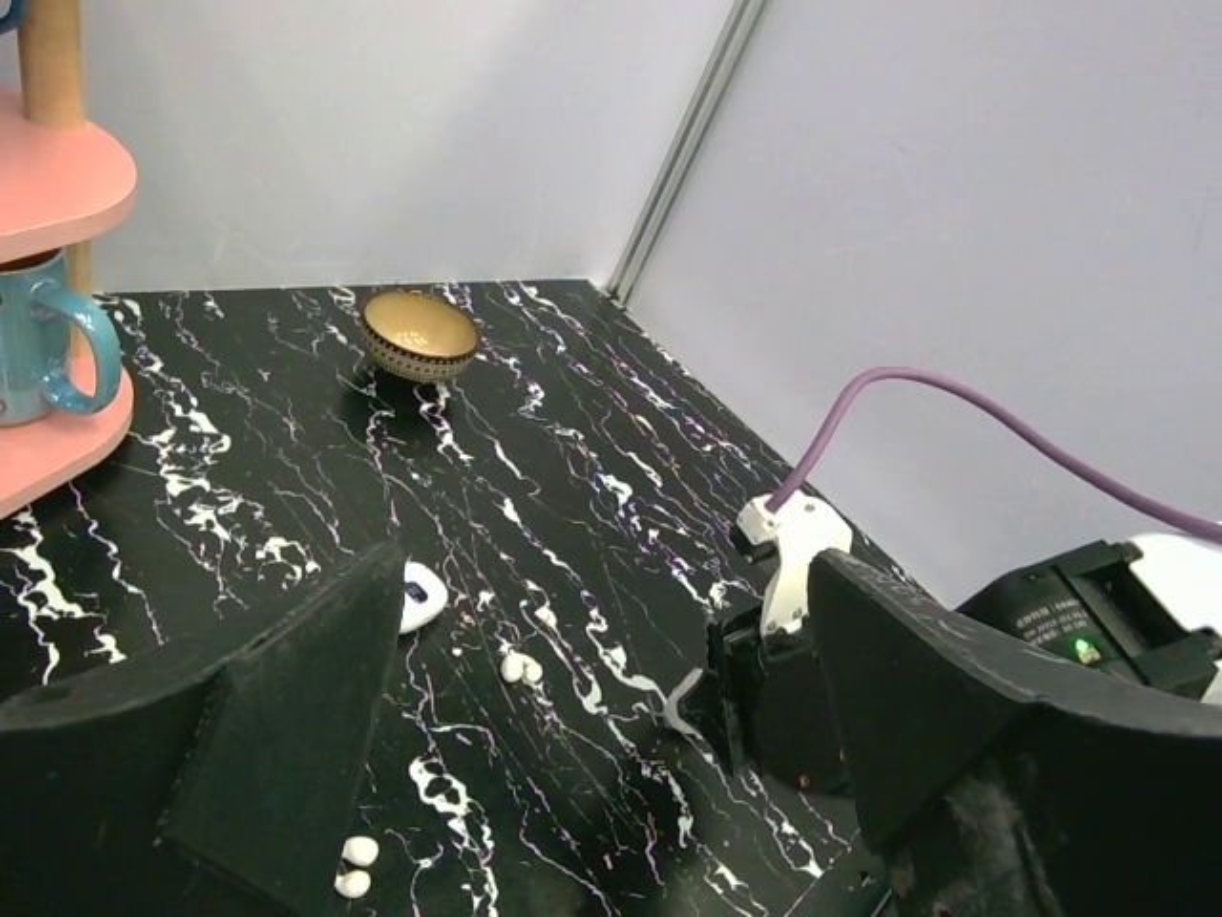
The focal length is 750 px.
Quick check: width of the gold bowl, in metres? Leave out the unit.
Answer:
0.104
Estimate the distance from the camera to the white blob located at (x=367, y=849). (Unit: metres) Leave out the unit.
Answer:
0.389
Can you estimate how far the gold bowl located at (x=422, y=339) is from the white blob located at (x=367, y=849), in metres? Leave out the unit.
Answer:
0.455
